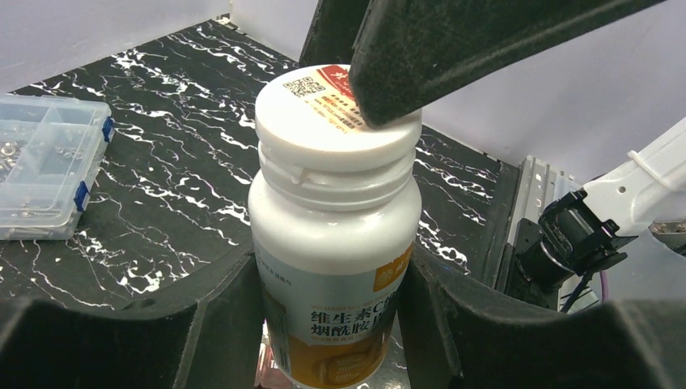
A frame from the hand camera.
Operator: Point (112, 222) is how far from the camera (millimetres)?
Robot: 410
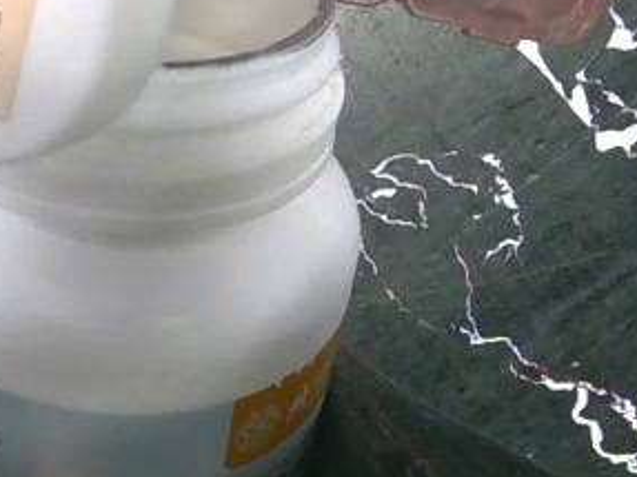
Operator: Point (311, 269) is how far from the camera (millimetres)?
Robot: 90
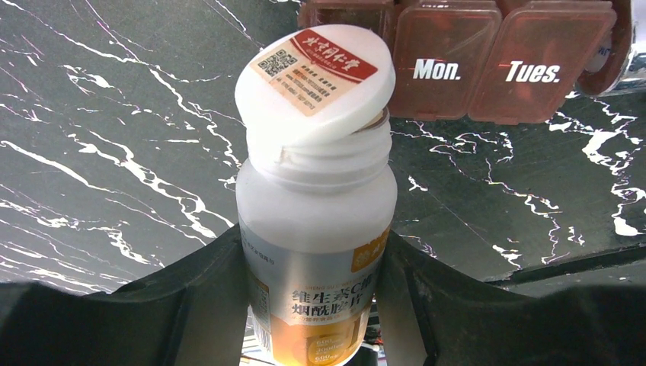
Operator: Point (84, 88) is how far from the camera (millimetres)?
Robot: 153
